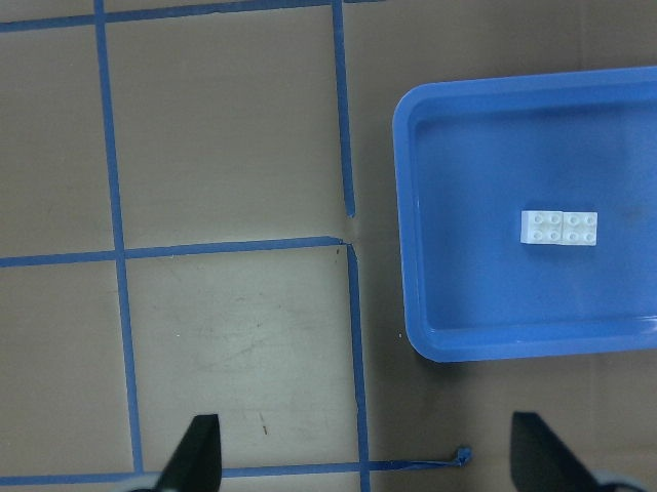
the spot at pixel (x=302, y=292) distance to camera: 19.5 in
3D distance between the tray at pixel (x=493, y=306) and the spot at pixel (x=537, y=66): 9.7 in
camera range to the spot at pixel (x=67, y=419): 20.1 in
